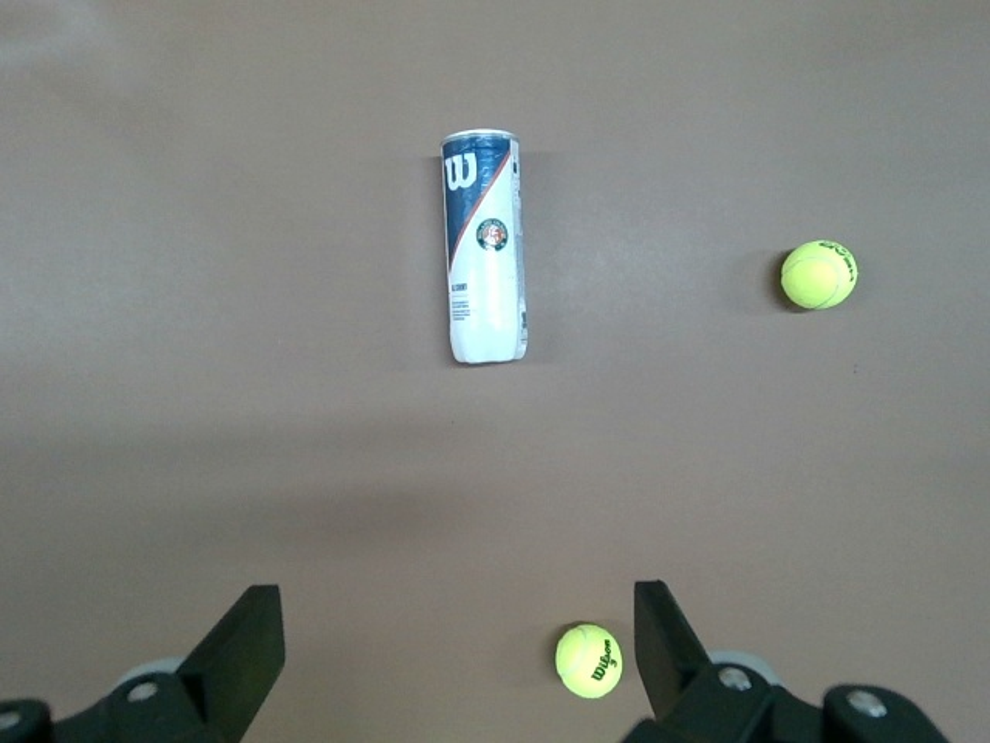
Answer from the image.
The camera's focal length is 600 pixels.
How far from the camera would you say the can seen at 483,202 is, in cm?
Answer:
54.2 cm.
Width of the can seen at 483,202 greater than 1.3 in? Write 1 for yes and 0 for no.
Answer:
1
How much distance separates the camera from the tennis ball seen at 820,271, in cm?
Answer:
56.4 cm.
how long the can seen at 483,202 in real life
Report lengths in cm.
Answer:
20.9 cm.
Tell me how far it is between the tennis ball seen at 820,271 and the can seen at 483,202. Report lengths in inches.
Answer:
12.8 in.
